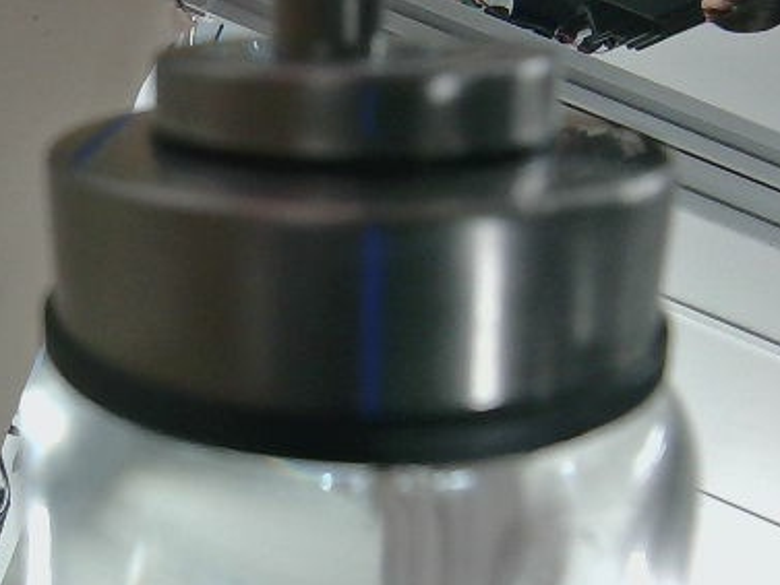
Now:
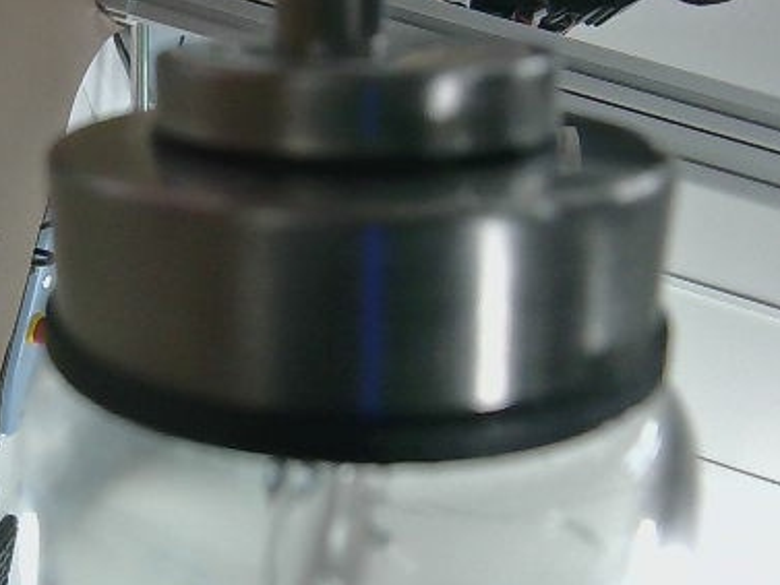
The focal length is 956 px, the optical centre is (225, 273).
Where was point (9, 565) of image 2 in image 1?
out of view
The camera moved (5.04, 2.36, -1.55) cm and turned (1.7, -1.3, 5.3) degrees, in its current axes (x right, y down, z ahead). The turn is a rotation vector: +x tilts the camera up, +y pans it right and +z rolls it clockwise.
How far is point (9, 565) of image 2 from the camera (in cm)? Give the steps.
In image 1: out of view, so can't triangulate
Estimated depth ~ 121.3 cm
